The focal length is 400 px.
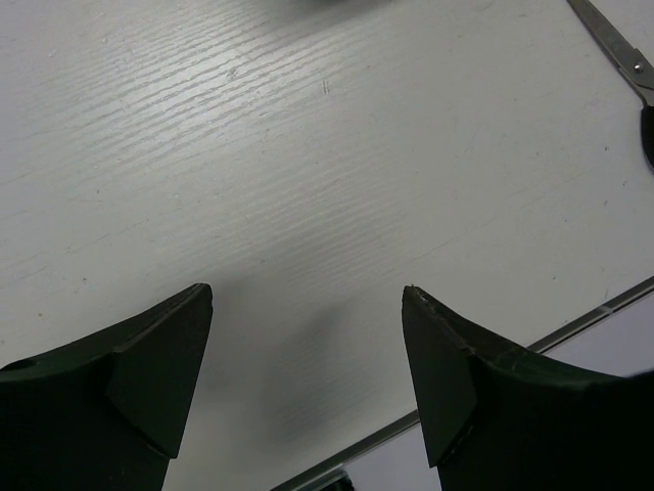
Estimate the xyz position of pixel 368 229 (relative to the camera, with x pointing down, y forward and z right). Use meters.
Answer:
(-0.011, 0.231, 0.028)

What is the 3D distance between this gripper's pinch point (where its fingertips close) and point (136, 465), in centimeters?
7.6

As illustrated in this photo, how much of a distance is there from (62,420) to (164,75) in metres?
0.175

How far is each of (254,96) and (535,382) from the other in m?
0.188

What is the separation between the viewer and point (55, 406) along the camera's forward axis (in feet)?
0.211

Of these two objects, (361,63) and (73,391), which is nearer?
(73,391)

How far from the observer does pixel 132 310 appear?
210 mm

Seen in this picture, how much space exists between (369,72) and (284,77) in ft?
0.152

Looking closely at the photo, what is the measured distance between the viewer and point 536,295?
0.865 ft

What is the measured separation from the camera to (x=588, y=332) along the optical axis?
274 mm

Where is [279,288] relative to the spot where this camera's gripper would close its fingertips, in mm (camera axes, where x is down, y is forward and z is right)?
(5, 76, -17)

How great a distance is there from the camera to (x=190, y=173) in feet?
0.674

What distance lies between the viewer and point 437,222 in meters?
0.239

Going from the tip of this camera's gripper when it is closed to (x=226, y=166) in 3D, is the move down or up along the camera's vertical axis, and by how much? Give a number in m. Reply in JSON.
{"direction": "up", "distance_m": 0.060}

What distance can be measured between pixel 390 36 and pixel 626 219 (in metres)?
0.202

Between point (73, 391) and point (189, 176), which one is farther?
point (189, 176)

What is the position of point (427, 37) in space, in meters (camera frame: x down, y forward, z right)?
(-0.117, 0.220, 0.060)

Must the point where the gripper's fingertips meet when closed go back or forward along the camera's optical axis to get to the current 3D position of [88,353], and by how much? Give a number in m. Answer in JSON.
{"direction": "back", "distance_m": 0.066}

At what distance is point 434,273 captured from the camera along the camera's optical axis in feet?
0.802

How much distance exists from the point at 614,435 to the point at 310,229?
18.5 cm

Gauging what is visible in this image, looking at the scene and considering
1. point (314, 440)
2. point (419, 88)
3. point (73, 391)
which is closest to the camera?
point (73, 391)

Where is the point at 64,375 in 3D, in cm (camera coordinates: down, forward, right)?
(2.2, 6.8, -4.3)

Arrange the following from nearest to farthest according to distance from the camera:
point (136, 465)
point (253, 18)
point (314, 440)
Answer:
point (136, 465), point (253, 18), point (314, 440)

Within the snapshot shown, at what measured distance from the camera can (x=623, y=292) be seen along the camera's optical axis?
279mm

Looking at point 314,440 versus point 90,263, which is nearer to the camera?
point 90,263

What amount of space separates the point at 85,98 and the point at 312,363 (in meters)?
0.182

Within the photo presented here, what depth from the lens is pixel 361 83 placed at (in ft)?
0.709
